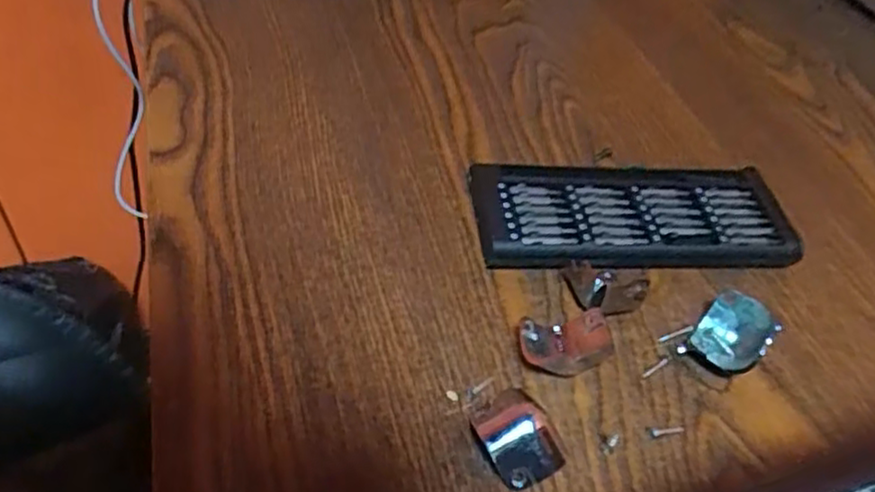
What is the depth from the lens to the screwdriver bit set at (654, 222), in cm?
33.6
